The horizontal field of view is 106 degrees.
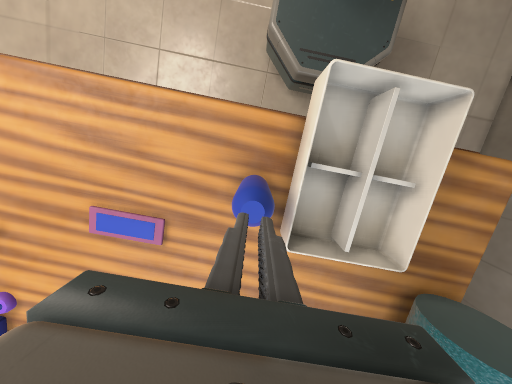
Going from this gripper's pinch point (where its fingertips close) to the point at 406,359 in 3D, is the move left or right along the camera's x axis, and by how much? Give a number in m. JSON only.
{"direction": "right", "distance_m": 0.049}

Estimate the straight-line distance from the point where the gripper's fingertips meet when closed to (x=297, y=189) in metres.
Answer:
0.197

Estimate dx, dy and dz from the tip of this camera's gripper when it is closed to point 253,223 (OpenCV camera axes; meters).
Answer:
(-0.001, 0.011, 0.080)

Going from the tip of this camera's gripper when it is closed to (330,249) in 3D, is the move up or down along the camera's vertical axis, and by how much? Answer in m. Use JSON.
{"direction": "down", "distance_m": 0.094}

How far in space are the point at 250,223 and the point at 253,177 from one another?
13.9 centimetres

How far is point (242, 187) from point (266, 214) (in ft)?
0.195

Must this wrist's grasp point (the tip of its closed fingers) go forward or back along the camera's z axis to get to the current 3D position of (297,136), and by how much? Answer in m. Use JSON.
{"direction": "forward", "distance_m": 0.229}

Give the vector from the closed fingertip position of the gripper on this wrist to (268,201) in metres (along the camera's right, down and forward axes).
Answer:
(0.022, -0.021, 0.088)

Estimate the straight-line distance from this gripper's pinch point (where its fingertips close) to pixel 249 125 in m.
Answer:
0.290

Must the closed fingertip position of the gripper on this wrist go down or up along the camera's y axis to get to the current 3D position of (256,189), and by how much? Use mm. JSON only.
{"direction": "up", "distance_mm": 39}

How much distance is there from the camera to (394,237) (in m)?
0.443

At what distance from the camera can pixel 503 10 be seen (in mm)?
1019

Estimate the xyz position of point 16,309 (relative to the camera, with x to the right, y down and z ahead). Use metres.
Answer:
(-0.652, 0.320, 0.525)

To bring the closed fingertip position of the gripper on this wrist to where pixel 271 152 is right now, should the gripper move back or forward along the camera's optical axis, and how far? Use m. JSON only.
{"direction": "forward", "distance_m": 0.236}

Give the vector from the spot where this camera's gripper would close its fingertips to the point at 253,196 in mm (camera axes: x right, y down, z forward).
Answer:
(-1, -29, 79)

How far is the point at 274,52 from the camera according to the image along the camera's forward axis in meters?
0.923

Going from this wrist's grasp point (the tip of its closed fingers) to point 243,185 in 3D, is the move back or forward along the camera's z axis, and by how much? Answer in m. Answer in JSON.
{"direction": "forward", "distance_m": 0.122}

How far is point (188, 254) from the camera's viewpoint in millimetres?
492

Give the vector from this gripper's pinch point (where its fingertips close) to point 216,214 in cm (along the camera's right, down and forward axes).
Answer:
(-9.4, 1.9, 26.5)

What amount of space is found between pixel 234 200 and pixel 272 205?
0.197 feet
